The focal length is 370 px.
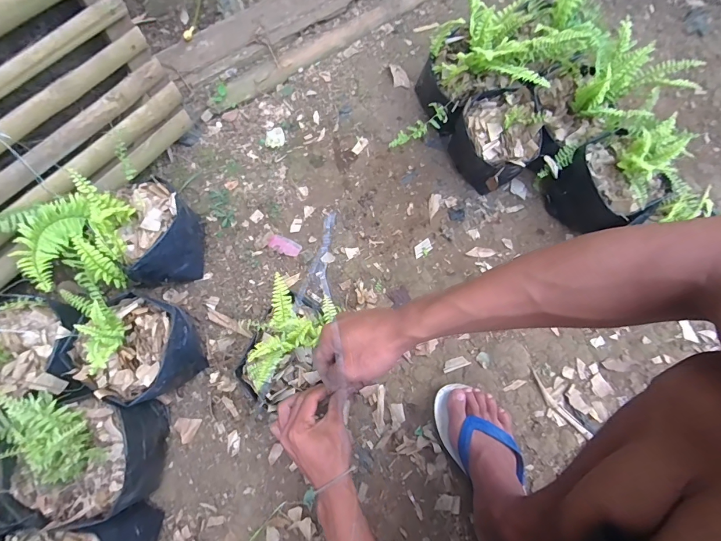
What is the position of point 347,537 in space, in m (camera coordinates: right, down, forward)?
(-0.013, 0.285, 0.396)

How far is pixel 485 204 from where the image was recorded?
0.756 meters

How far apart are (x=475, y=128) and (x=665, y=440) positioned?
1.836 feet

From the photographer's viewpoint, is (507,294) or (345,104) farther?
(345,104)

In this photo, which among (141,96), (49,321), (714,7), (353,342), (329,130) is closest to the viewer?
(353,342)

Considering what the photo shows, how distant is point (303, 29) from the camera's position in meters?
0.830

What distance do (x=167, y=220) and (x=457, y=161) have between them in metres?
0.553

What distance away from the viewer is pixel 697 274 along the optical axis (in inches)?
9.69

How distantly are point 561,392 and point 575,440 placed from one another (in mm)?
74

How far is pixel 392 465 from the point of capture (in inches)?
23.89

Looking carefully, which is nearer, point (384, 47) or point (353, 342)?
point (353, 342)

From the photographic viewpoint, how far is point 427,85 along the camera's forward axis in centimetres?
73.1

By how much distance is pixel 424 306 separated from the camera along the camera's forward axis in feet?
1.157

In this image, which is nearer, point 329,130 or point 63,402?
point 63,402

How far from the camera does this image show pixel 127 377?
51.5 cm

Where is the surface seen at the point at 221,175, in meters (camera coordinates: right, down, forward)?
(-0.285, -0.196, 0.765)

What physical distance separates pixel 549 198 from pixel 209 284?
0.670 metres

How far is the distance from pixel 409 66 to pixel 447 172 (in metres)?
0.269

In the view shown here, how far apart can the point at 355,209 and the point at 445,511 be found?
1.794ft

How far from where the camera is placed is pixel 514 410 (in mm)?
619

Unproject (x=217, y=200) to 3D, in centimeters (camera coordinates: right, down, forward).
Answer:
(-28.6, -13.9, 74.2)

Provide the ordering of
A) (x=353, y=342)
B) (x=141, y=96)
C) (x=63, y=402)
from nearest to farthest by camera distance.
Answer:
(x=353, y=342), (x=63, y=402), (x=141, y=96)

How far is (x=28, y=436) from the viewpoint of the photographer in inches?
17.76
